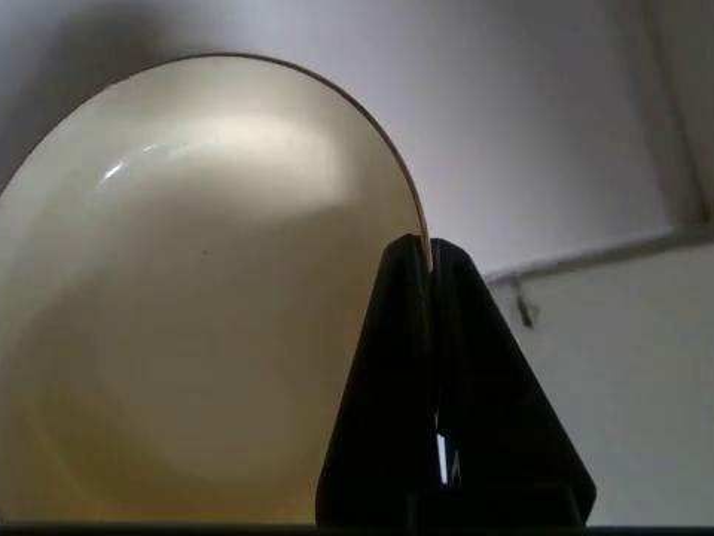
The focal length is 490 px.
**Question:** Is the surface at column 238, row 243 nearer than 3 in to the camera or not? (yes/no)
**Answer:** no

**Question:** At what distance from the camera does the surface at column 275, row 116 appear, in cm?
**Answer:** Around 15.1 cm.

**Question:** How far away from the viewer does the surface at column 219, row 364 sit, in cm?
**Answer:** 15.9 cm.

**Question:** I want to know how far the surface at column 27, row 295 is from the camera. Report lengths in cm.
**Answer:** 16.0 cm.

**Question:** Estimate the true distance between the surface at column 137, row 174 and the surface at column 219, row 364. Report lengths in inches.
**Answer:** The distance is about 2.7 in.

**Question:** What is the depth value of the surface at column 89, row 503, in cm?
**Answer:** 14.6 cm or so.

